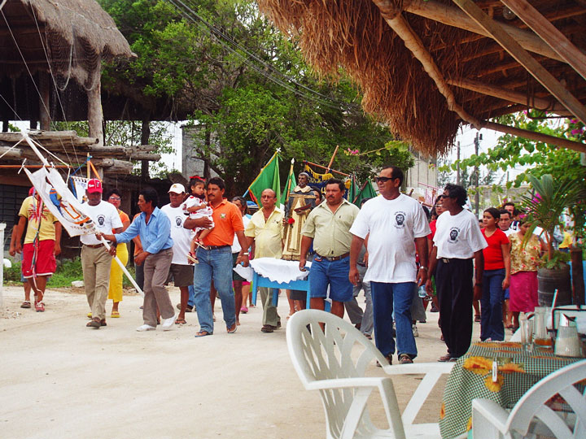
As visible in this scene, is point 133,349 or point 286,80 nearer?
point 133,349

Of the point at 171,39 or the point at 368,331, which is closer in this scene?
the point at 368,331

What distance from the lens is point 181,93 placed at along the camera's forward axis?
23.1 meters

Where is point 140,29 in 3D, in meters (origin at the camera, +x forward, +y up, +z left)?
(24.06, 6.88, 5.53)

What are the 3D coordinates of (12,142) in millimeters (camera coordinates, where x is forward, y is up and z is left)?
(16859, 1952, 7114)

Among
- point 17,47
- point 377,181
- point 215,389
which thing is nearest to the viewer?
point 215,389

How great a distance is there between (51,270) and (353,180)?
8232 mm

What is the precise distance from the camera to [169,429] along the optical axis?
452 centimetres

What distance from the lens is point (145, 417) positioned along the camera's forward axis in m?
4.85

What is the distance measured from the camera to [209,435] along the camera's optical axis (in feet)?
14.4

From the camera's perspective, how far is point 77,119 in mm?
23047

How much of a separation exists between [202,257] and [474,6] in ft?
19.2

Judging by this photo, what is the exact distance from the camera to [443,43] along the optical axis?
5.37 metres

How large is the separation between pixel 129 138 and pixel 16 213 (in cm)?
1230

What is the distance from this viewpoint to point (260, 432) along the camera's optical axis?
4.46m

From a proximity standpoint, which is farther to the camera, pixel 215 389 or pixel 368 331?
pixel 368 331

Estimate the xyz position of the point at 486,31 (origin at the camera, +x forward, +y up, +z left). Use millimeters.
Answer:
(4156, 1179, -1209)

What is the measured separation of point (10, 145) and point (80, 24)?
3575 mm

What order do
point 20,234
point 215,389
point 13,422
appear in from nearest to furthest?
point 13,422 → point 215,389 → point 20,234

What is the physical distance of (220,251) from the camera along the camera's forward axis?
9062 mm

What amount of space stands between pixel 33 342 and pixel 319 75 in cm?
513

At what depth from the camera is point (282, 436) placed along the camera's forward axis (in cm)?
436

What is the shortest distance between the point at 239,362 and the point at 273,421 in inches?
91.9
